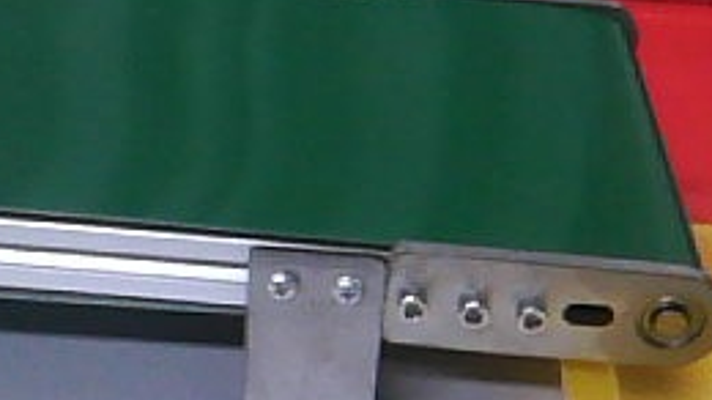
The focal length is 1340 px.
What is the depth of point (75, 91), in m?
0.373
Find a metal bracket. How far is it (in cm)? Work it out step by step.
Location: (316, 302)
Edges: (248, 355), (376, 360)
Span in the image = sqrt((376 - 248)**2 + (360 - 355)**2) = 128 px
Actual span ~ 3.2 cm
Distance from the camera = focal length * actual span / span in the image = 1340 * 3.2 / 128 = 33.5 cm
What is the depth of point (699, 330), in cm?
32.3
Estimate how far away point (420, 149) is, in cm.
36.0
